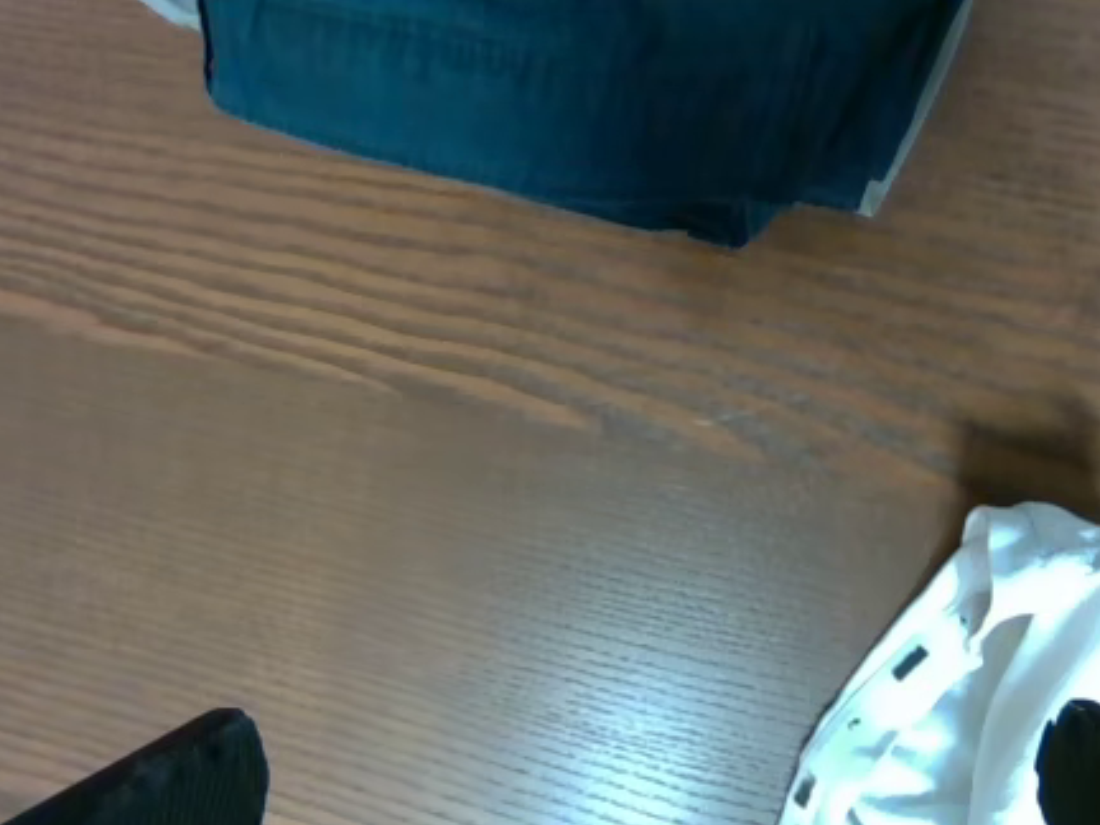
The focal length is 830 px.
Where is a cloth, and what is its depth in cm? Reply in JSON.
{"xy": [665, 113], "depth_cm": 22.8}
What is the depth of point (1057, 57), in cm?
27.5
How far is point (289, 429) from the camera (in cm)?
31.3
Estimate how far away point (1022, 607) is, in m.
0.231
